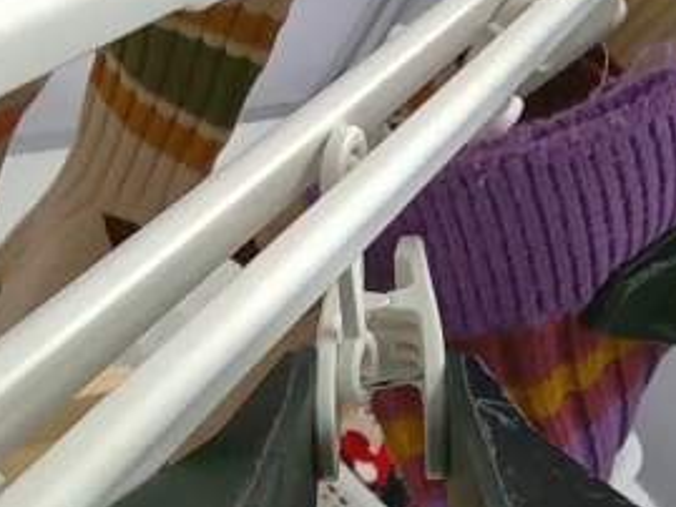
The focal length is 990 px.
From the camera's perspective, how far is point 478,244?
18.0 cm

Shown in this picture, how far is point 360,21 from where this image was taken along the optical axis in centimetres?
107.7

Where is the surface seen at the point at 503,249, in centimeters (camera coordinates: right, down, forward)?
(2.9, 0.0, 17.9)

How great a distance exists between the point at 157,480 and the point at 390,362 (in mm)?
62

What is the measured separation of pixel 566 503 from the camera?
89 mm

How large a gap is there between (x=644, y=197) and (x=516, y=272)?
0.086ft

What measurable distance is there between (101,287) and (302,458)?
3.0 centimetres

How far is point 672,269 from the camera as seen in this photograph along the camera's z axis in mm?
172

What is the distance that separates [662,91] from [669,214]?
0.022m

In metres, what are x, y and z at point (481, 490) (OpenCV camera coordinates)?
(0.013, 0.023, 0.095)

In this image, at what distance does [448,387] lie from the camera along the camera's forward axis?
13.0 cm

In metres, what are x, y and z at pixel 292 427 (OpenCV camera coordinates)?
(-0.006, 0.020, 0.114)

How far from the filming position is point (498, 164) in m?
0.172

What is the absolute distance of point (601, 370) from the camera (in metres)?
0.194

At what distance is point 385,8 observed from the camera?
108.8 centimetres

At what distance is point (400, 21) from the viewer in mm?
1090
